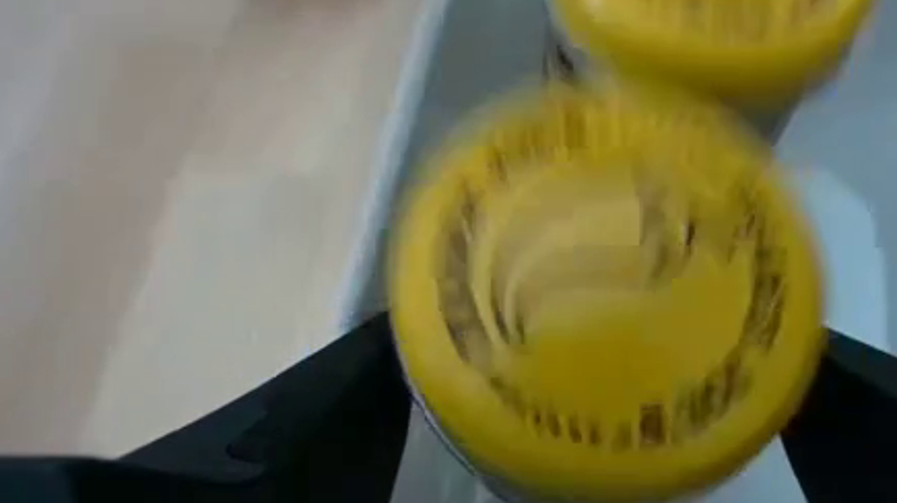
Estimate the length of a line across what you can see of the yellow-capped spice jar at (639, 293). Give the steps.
True span ≈ 4.6 cm
Edges: (391, 303), (819, 286)
Span in pixels = √((819 - 391)² + (303 - 286)²) = 428 px
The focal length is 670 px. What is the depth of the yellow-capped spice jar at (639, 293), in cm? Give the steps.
Distance from the camera = focal length · true span / span in pixels = 670 · 4.6 / 428 = 7.2 cm
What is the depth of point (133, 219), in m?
0.20
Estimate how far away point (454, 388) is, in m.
0.07
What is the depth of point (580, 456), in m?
0.06
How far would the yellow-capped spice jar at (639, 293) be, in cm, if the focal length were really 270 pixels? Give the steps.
Distance from the camera = focal length · true span / span in pixels = 270 · 4.6 / 428 = 2.9 cm
